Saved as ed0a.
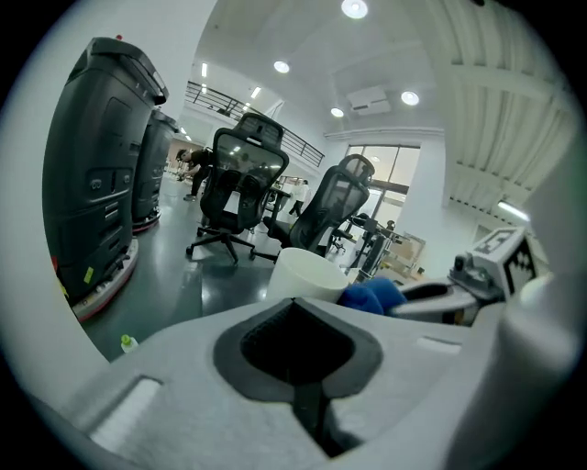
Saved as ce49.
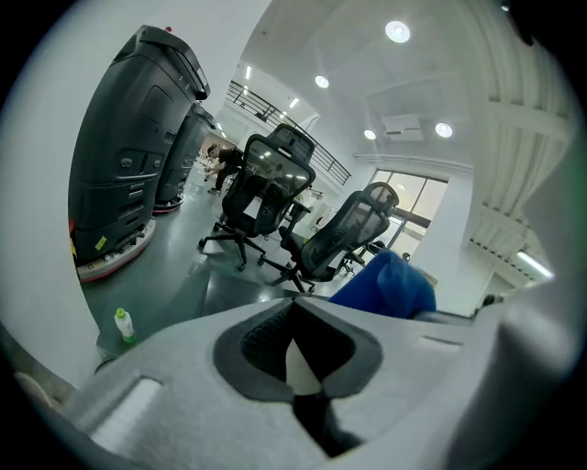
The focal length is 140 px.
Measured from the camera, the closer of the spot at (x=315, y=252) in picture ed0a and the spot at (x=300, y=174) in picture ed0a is the spot at (x=315, y=252) in picture ed0a.
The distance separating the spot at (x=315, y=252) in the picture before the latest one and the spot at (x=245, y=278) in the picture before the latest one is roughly 0.84 m.
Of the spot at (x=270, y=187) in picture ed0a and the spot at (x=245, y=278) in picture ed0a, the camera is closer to the spot at (x=245, y=278) in picture ed0a.
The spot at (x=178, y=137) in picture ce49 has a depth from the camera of 0.77 m.
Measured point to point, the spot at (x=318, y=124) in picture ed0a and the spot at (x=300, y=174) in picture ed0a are 2.56 m apart.
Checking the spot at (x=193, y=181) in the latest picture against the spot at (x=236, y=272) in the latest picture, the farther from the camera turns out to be the spot at (x=193, y=181) in the latest picture.
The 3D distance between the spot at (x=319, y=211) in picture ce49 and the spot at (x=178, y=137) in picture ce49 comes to 4.70 m.
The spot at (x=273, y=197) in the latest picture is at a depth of 1.02 m.
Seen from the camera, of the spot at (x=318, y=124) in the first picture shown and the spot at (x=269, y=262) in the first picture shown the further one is the spot at (x=318, y=124) in the first picture shown.
